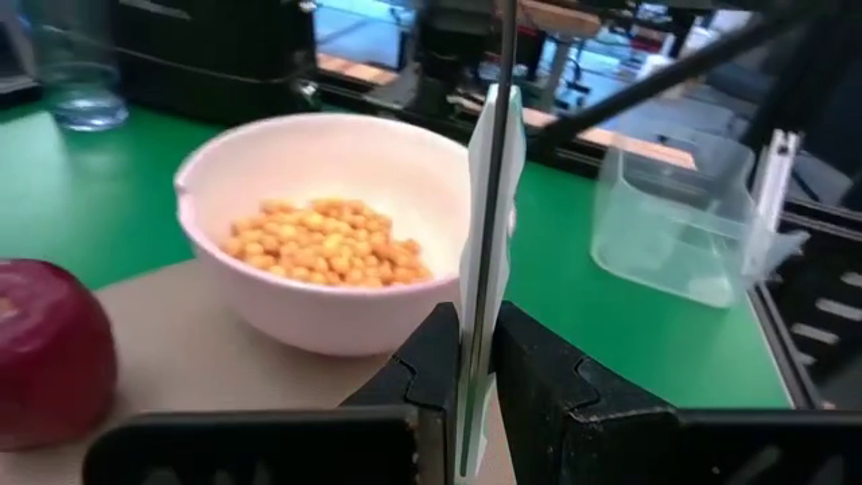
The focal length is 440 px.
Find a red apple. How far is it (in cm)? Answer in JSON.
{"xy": [58, 354], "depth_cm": 16.9}
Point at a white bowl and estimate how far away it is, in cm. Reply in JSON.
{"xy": [301, 156], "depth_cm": 30.7}
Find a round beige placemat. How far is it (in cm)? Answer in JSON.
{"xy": [202, 364], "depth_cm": 24.6}
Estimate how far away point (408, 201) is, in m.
0.33
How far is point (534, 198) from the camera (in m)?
0.46
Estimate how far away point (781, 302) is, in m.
0.53
